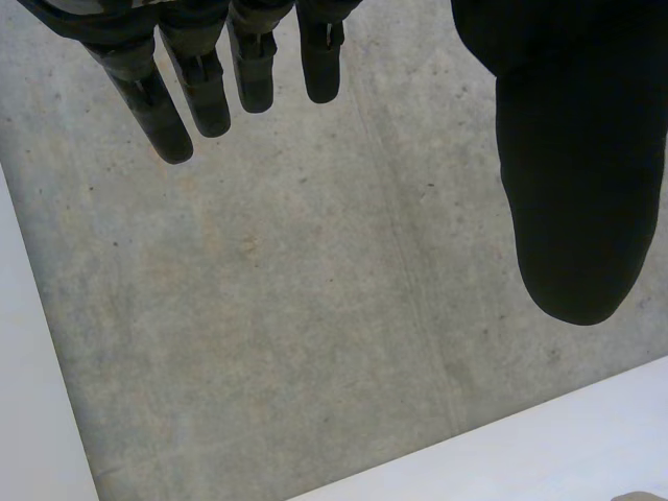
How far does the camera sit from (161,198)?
0.647 m

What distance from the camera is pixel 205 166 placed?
0.658 metres

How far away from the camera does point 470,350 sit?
711 mm

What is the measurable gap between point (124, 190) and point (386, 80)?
469 millimetres

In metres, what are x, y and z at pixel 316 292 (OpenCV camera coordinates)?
(-0.030, 0.064, 0.676)

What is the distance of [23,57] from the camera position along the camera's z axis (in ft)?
2.048

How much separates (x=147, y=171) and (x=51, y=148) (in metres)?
0.146

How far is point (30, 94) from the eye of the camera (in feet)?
2.049

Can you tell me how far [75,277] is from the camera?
62.6 centimetres

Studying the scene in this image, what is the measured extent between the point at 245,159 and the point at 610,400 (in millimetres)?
717

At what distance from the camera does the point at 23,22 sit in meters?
0.625

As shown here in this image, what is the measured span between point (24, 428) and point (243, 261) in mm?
351

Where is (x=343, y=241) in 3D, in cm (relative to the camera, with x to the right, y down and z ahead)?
(1.5, -2.1, 68.5)

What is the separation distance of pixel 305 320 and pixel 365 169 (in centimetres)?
27.3

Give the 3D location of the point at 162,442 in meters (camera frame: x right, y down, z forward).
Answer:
(-0.270, 0.294, 0.636)

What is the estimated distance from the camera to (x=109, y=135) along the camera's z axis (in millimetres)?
639

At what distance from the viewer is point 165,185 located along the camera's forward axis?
2.127 ft

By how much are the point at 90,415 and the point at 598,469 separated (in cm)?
71.6
